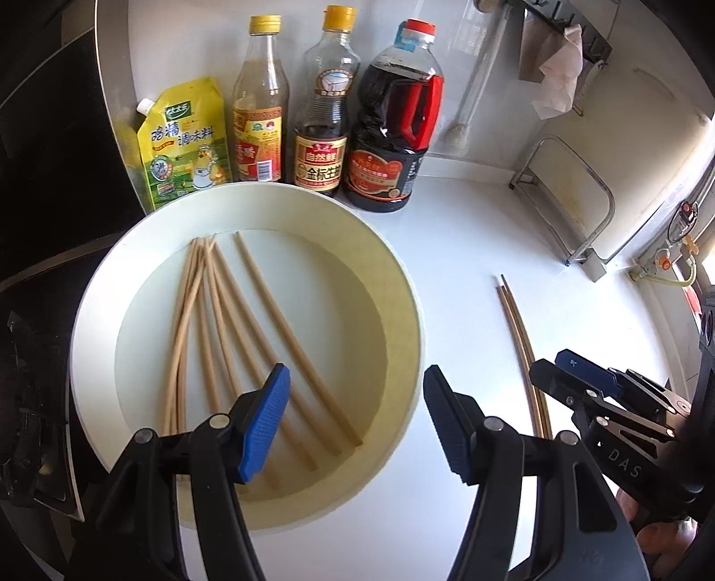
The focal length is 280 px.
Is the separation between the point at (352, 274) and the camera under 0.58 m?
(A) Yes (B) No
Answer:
A
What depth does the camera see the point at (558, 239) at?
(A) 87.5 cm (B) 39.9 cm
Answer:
B
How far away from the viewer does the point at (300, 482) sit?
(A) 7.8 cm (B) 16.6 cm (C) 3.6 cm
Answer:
B
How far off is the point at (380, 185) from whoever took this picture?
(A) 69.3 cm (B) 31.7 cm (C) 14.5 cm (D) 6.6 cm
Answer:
B
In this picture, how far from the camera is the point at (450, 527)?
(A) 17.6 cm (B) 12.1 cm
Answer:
A
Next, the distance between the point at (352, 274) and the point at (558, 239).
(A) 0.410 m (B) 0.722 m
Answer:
A
